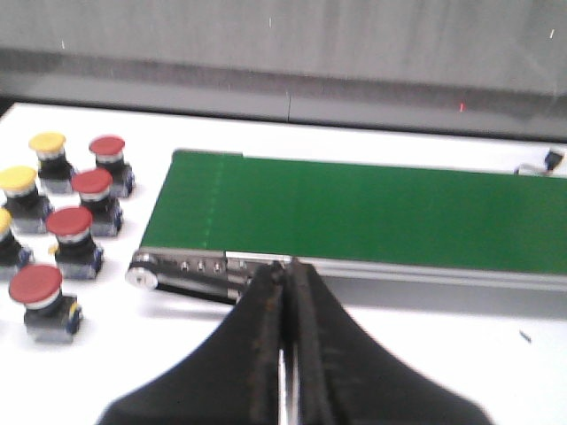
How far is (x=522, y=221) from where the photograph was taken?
440mm

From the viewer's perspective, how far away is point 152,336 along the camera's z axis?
1.296ft

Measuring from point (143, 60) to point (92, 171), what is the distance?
23.2cm

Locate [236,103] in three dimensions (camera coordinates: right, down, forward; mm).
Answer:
(-73, -135, 656)

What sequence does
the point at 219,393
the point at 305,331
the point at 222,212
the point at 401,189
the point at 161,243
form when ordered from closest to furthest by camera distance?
1. the point at 219,393
2. the point at 305,331
3. the point at 161,243
4. the point at 222,212
5. the point at 401,189

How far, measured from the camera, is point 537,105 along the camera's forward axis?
639 mm

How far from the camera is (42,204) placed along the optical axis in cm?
46.0

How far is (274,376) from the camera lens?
0.070 metres

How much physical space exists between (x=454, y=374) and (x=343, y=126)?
398 mm

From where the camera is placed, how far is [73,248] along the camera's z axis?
403 mm

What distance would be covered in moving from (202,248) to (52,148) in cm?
22.1

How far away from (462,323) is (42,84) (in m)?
0.642

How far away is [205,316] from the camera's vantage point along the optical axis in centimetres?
41.3

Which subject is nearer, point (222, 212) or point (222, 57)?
point (222, 212)

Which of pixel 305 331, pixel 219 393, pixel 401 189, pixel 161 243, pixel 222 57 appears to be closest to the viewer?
pixel 219 393

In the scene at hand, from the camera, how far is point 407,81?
2.031 feet

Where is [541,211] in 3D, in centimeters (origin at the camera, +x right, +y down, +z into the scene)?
(26.6, 1.9, 45.4)

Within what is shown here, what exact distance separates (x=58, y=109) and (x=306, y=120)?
0.376m

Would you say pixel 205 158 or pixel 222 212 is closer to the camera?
pixel 222 212

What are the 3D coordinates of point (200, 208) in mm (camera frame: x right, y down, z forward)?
(-82, 15, 424)

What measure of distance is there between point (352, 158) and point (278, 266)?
1.680 ft

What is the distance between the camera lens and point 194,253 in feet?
1.245

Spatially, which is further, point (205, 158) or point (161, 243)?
point (205, 158)
